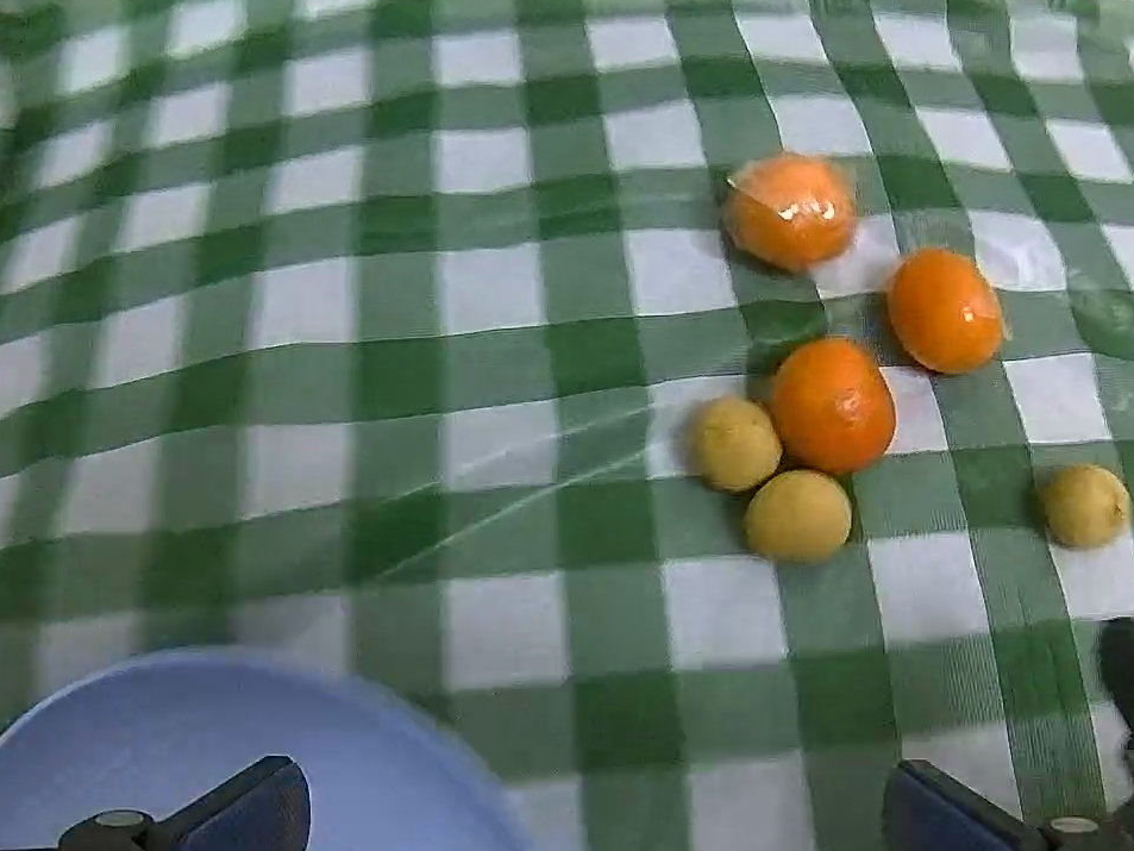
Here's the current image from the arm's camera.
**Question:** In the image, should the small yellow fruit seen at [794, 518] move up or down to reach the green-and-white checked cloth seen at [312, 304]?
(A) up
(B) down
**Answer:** A

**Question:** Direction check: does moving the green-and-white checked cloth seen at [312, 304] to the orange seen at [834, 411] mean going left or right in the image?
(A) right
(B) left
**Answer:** A

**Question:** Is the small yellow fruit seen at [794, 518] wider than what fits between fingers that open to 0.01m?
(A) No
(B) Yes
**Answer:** B

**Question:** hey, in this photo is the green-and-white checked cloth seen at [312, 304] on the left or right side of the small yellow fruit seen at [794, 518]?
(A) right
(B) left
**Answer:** B

